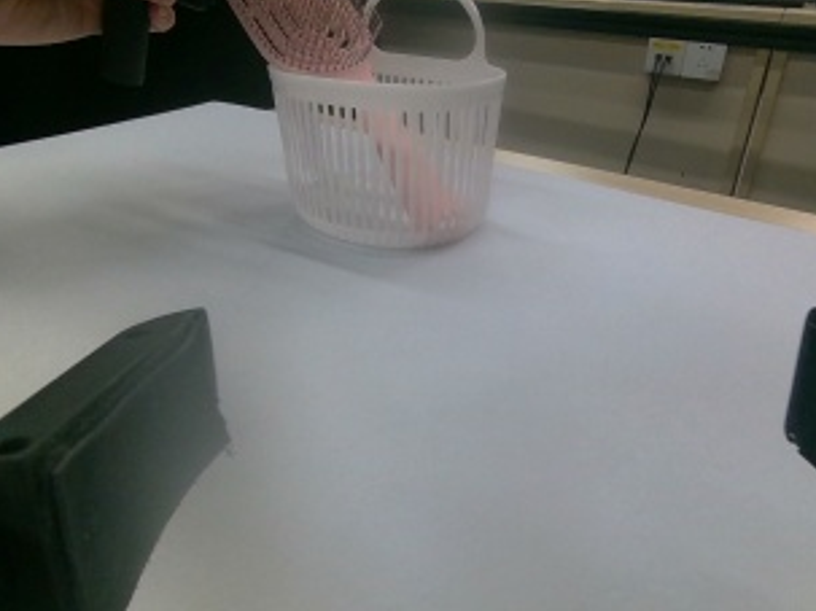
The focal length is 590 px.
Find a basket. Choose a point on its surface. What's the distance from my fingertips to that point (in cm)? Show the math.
Where the fingertips would meet: pixel (495, 321), depth ≈ 11.2 cm
Basket: pixel (389, 130), depth ≈ 30.0 cm
Forward = object depth − fingertip depth = 30.0 − 11.2 = 18.8 cm
Right of the fingertips ≈ -3.9 cm
Down from the fingertips ≈ -8.7 cm
Distance = √(forward² + right² + down²) = √(18.8² + (-3.9)² + (-8.7)²) = 21.1 cm
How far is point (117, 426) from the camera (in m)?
0.061
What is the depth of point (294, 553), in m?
0.170
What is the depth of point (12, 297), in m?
0.289
